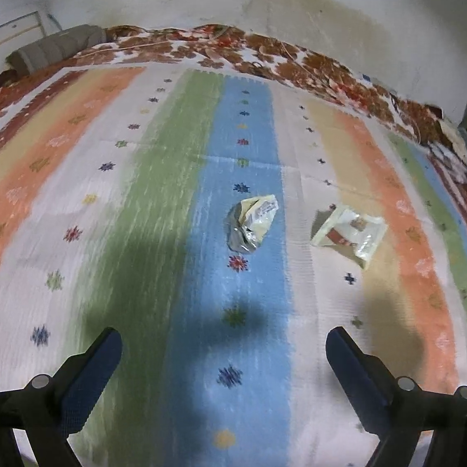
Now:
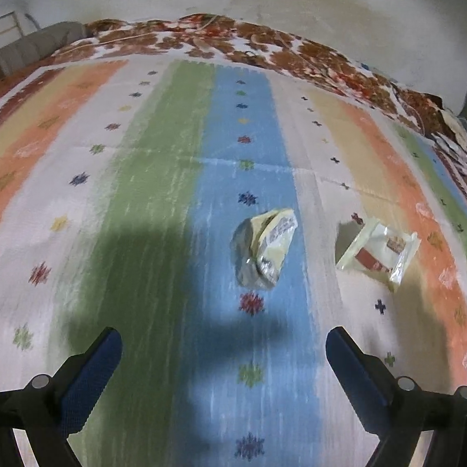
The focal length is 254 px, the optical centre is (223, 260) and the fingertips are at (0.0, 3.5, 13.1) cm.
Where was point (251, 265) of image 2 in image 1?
[238, 233]
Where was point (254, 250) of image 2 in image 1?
[241, 222]
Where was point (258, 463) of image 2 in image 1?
[236, 393]
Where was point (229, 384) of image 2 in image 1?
[216, 321]
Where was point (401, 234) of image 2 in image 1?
[363, 215]
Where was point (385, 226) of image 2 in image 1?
[354, 212]
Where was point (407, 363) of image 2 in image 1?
[375, 331]
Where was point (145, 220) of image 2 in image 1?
[159, 199]
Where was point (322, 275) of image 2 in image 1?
[298, 248]
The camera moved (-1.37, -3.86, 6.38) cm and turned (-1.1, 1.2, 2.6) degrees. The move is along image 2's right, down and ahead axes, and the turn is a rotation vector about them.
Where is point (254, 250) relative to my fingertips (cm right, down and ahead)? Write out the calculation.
In image 1: (241, 222)
Lens distortion: small
Corrected for the turn = (241, 222) rotated by (1.1, -1.2, -2.6) degrees = (234, 216)
Parallax in y = 216 - 250 = -34 px
Pixels from centre = 216 - 260 = -44 px
Depth = (focal length * move down - pixels from centre * move ahead) / parallax = (254 * (-3.86) - (-44) * 6.38) / (-34) = (-980.44 - (-280.72)) / (-34) = -699.72 / (-34) = 20.6 cm
Right of the camera = (x - centre x) * depth / focal length = (254 - 223) * 20.6 / 254 = 2.5 cm
Down from the camera = (y - centre y) * depth / focal length = (250 - 260) * 20.6 / 254 = -0.8 cm
Offset = (right, down, depth) - fingertips = (2.5, -0.8, 20.6) - (0.0, 3.5, 13.1) = (2.5, -4.3, 7.5) cm
Would closing now pinch that exact spot? no
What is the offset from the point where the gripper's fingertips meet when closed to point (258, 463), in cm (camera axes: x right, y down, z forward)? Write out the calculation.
In image 1: (236, 393)
Lens distortion: too large to triangulate
Estimated depth ~ 14.4 cm
Right of the camera ~ 2.6 cm
Down from the camera ~ 15.2 cm
Offset = (right, down, depth) - fingertips = (2.6, 15.2, 14.4) - (0.0, 3.5, 13.1) = (2.6, 11.7, 1.3) cm
Would closing now pinch that exact spot? no
